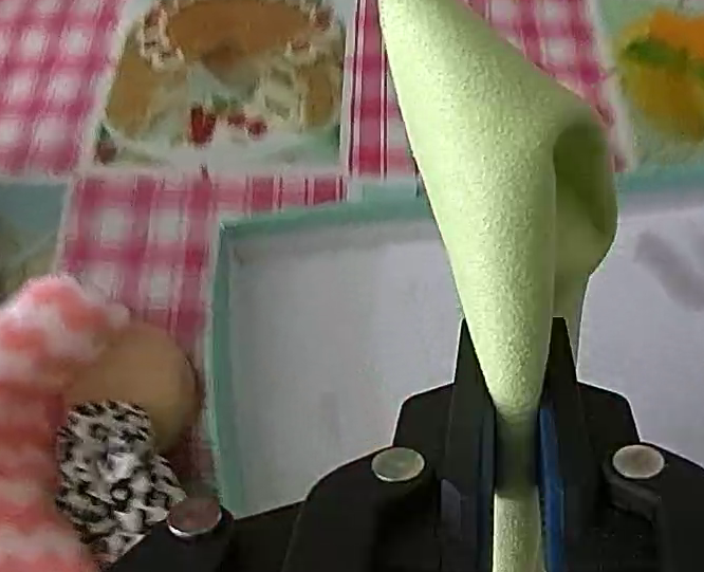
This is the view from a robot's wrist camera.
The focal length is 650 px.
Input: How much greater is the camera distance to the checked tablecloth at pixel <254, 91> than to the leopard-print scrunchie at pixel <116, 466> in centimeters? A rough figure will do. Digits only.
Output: 10
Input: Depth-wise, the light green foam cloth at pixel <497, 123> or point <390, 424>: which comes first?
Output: light green foam cloth at pixel <497, 123>
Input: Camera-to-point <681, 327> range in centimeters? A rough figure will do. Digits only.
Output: 23
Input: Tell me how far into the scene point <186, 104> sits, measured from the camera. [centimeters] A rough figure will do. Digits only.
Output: 28
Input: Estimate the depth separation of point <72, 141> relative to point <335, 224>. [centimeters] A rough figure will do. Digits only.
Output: 4
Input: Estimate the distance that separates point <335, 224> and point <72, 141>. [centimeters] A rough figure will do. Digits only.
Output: 14
